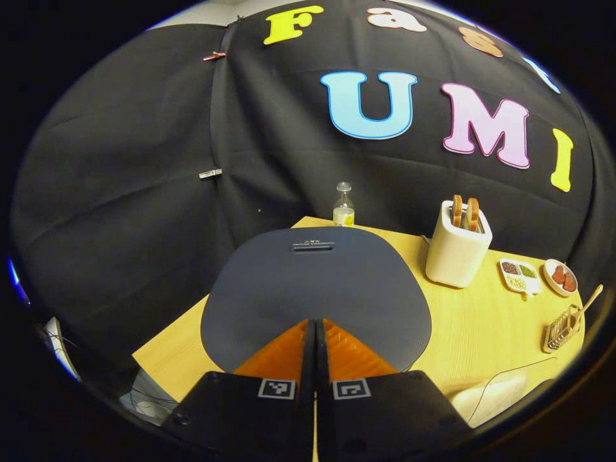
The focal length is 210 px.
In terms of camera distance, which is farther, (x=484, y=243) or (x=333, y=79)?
(x=333, y=79)

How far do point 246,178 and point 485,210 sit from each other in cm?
98.3

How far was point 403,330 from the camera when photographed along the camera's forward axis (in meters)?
0.14

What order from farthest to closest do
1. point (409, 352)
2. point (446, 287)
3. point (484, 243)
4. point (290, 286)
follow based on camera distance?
point (446, 287) > point (484, 243) > point (290, 286) > point (409, 352)

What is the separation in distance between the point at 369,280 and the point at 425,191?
1.940ft

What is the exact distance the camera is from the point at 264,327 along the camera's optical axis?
0.480ft

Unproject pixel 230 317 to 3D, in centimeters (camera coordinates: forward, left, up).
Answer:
(15.4, 6.8, -8.5)

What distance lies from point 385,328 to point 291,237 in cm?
16.4

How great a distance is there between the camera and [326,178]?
0.75m

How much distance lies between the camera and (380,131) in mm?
583

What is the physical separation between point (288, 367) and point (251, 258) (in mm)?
158

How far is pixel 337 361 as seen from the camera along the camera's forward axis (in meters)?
0.09

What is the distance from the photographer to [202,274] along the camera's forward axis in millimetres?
844

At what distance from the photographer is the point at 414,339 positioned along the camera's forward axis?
0.13 meters

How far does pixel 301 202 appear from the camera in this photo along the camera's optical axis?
84.3 cm

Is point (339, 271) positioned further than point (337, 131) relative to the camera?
No

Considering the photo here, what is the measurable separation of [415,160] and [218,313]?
70.7 cm

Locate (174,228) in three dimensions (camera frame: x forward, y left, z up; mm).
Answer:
(702, 540, 13)

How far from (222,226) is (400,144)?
84.5 cm

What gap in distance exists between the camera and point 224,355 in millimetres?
120

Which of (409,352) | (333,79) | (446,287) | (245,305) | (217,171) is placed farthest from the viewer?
(217,171)

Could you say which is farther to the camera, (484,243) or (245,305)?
(484,243)

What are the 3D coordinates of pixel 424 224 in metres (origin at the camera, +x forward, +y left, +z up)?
(0.675, -0.432, 0.030)
